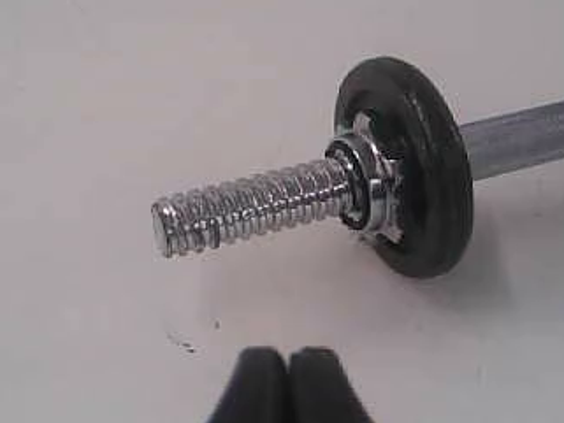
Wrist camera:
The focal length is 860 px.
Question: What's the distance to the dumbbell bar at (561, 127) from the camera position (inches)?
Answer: 14.4 in

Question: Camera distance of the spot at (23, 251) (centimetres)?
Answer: 37.0 cm

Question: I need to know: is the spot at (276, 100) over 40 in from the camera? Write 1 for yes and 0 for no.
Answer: 0

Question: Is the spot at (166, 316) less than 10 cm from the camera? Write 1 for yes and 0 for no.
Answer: 0

